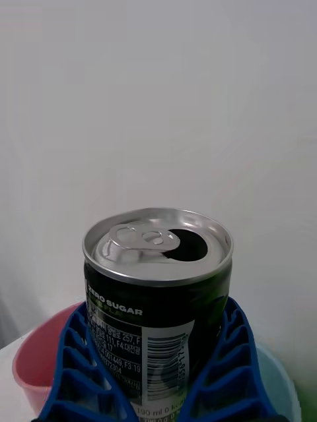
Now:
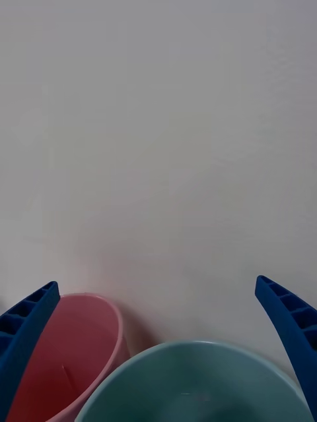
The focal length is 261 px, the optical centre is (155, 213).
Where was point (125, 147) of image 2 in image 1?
[148, 180]
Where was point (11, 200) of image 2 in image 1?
[61, 221]
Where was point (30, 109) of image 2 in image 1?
[81, 153]
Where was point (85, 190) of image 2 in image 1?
[119, 211]
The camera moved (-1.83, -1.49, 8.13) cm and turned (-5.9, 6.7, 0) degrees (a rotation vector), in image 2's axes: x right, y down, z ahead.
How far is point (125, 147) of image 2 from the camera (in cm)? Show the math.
Match in image 1: (148, 180)
Lens distortion: small
With the camera's turn undone = (148, 180) rotated by (5.9, -6.7, 0) degrees = (117, 152)
Disparity in x = 117 - 125 = -8 px, too small to triangulate
Estimated depth ≈ 22.1 cm
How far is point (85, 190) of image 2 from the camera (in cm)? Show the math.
Match in image 1: (119, 211)
Lens distortion: small
With the camera's turn undone = (119, 211) rotated by (5.9, -6.7, 0) degrees = (87, 184)
Disparity in y = 184 - 190 = -6 px, too small to triangulate
Estimated depth ≈ 26.6 cm
